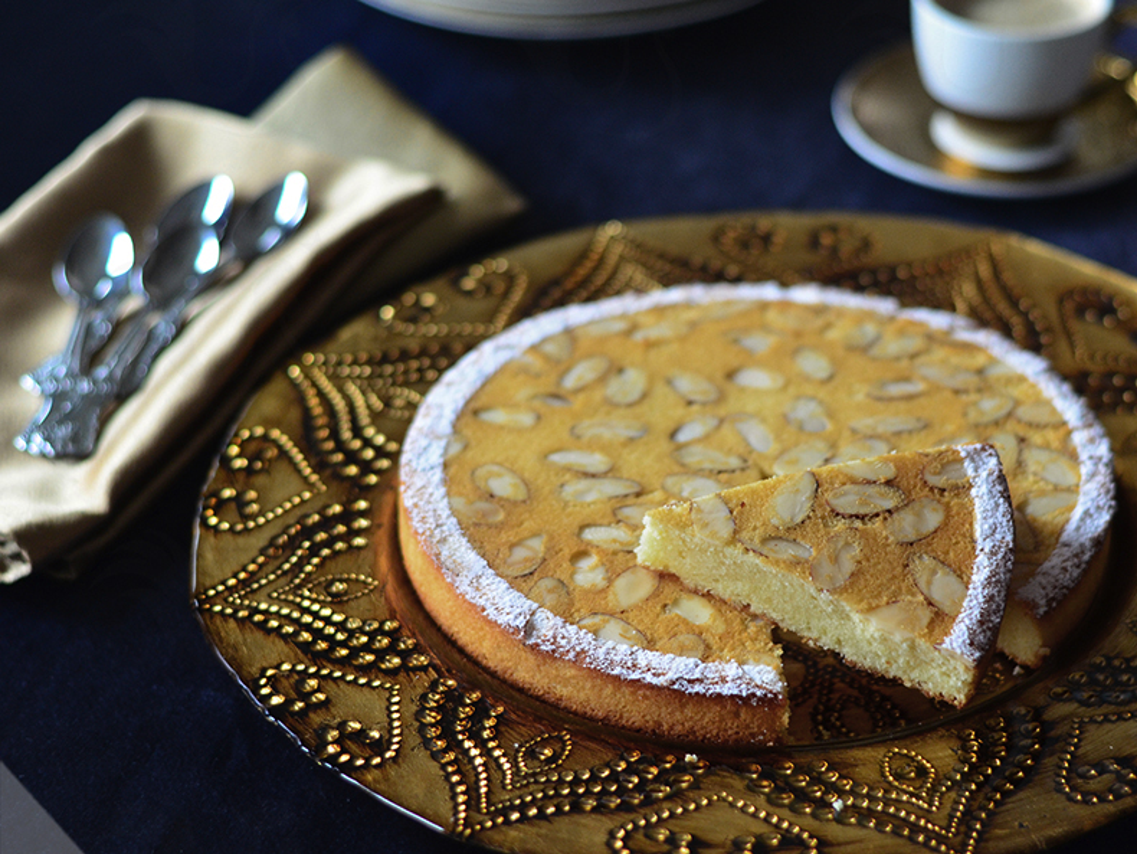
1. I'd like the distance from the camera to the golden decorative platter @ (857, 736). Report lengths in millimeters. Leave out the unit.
513
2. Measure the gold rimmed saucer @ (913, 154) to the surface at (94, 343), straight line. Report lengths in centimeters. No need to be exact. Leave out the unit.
30
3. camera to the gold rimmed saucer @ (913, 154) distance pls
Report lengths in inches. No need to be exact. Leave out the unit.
29
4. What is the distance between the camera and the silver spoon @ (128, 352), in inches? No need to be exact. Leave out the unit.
24
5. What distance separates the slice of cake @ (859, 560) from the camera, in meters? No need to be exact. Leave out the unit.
0.52
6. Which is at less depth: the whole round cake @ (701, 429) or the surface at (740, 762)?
surface at (740, 762)
